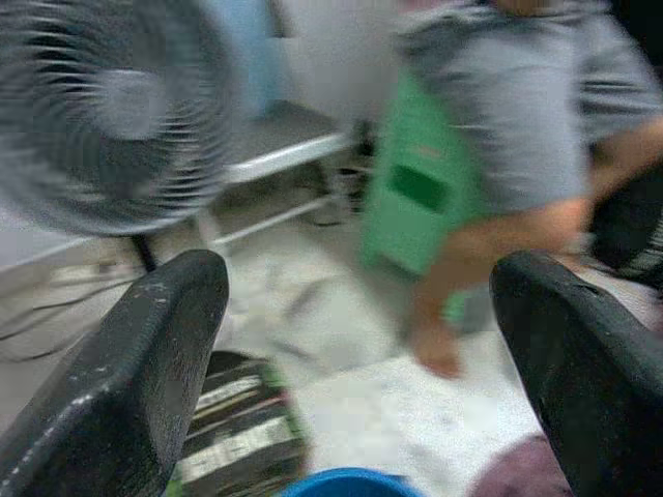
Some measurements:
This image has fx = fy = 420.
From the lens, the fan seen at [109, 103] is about 373 mm away.
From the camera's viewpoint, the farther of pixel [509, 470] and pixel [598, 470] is pixel [509, 470].
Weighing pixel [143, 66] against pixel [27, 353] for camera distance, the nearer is pixel [143, 66].
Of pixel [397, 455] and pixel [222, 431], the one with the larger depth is pixel [397, 455].
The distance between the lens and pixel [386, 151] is 971 mm.
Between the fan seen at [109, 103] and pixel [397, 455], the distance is 748 mm.
